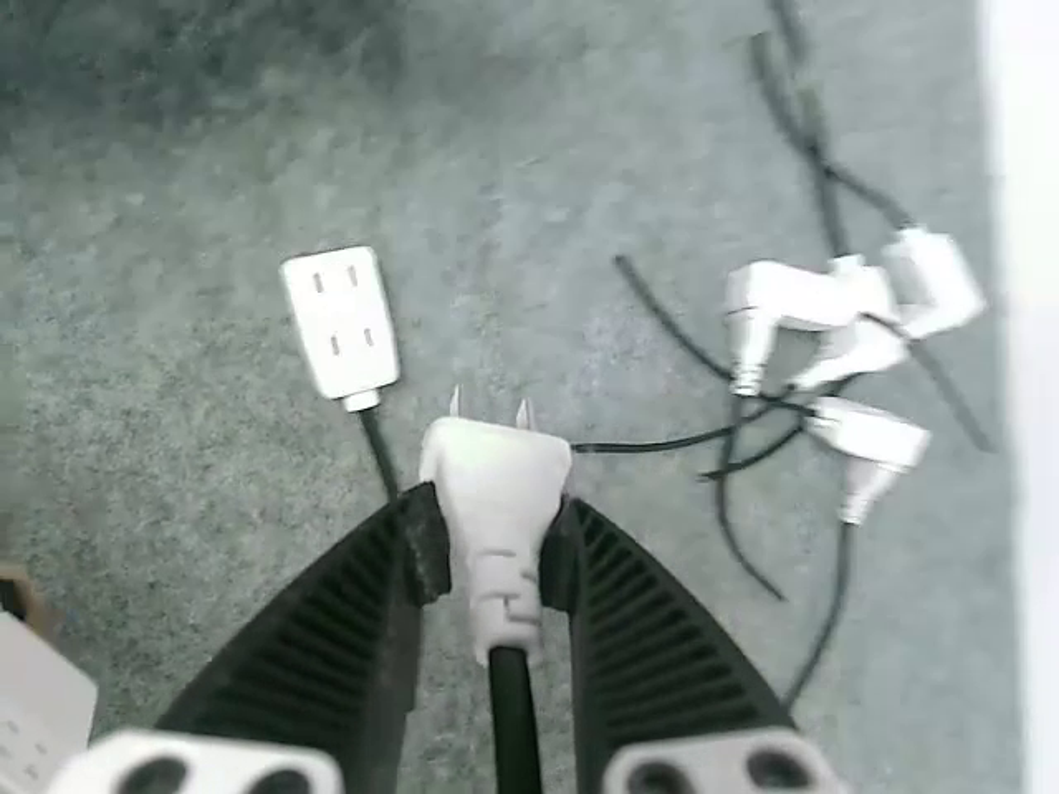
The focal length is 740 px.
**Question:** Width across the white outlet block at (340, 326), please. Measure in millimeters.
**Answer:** 31 mm or so.

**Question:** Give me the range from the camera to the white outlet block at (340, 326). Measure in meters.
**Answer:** 0.257 m from the camera.

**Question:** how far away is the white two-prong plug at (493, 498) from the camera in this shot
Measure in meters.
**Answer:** It's 0.127 m away.

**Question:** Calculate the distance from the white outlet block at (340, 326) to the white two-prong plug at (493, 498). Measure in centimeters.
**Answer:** Best guess: 14.9 cm.

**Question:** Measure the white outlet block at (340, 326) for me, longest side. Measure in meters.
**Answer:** It measures roughly 0.050 m.

